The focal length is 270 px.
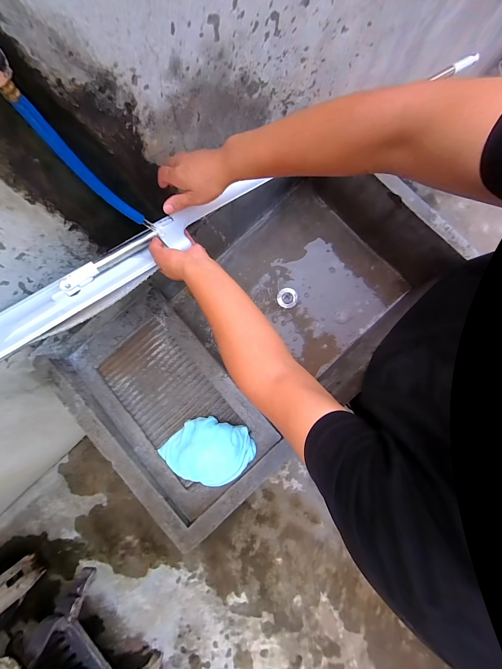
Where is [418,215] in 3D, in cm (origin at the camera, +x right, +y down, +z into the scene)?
(35.9, -25.4, 57.9)

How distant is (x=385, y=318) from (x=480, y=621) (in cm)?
67.1

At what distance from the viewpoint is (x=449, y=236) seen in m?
0.570

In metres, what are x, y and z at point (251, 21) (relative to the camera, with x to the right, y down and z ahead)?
(0.000, -0.455, 0.394)

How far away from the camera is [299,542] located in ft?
4.220

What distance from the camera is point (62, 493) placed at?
131.0cm

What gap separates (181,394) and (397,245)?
2.128 feet

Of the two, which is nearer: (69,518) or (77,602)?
(77,602)

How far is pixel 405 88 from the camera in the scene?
0.263 metres

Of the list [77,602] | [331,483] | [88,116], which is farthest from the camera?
[77,602]

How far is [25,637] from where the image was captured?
113.6 cm

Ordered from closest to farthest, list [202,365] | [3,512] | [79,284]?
1. [79,284]
2. [202,365]
3. [3,512]

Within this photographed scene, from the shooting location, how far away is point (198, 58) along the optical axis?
384 mm

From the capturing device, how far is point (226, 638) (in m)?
1.207

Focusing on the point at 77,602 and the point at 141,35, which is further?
the point at 77,602

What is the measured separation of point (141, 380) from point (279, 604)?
1.334m

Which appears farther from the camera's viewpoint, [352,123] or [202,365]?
[202,365]

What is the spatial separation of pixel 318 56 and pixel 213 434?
0.773 m

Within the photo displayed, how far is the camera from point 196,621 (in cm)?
123.3

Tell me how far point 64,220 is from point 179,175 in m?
0.201

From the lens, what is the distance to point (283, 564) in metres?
1.278

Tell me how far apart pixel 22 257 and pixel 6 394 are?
416 mm

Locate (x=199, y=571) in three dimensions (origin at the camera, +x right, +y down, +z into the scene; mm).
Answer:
(-243, 1118, 1273)
